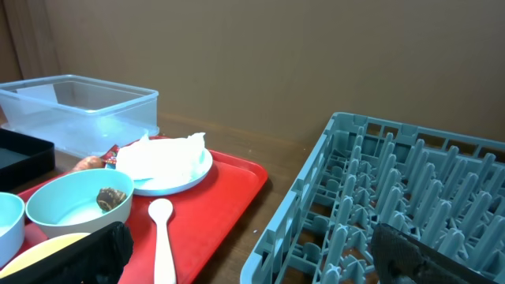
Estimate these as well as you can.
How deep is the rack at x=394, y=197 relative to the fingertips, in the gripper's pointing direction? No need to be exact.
23 centimeters
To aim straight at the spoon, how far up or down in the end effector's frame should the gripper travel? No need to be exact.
18 centimeters down
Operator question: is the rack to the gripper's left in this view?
No
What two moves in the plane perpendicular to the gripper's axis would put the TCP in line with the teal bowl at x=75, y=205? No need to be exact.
25 centimeters left and 16 centimeters down
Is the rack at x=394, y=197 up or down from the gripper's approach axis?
Down
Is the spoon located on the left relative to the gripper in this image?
Yes
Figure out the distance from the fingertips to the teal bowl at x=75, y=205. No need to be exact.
37 centimeters
